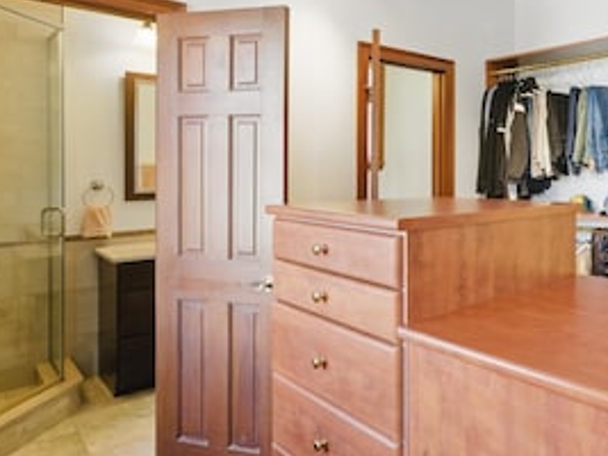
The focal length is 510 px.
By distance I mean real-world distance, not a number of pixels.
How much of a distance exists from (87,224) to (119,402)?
44.9 inches

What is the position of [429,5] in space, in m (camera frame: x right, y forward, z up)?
(0.85, 3.22, 1.51)

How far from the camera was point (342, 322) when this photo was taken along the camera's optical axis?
54.5 inches

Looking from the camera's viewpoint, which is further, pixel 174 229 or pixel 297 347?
pixel 174 229

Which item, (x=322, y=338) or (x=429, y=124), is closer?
(x=322, y=338)

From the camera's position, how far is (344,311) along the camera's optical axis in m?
1.37

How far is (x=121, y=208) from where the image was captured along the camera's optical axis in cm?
409

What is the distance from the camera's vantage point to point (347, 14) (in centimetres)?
294

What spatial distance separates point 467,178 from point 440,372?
2.79 m

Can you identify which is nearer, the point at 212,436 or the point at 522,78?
the point at 212,436

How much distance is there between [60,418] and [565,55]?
12.7ft

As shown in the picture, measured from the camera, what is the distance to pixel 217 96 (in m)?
2.38

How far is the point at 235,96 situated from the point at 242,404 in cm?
132

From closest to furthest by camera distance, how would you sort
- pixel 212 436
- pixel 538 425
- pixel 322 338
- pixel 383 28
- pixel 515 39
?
pixel 538 425
pixel 322 338
pixel 212 436
pixel 383 28
pixel 515 39

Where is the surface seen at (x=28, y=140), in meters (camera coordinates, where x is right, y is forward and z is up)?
(-1.54, 3.69, 0.58)

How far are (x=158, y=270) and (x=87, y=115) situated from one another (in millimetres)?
1815

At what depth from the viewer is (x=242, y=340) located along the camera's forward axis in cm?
245

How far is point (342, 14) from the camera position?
9.59ft

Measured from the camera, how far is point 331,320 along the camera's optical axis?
144cm

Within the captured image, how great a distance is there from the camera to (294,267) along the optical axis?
1593 millimetres

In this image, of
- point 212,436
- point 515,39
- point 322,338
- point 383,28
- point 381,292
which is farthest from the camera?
point 515,39

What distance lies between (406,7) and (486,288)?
247cm

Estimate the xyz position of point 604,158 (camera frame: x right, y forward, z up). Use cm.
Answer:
(201, 300, 45)
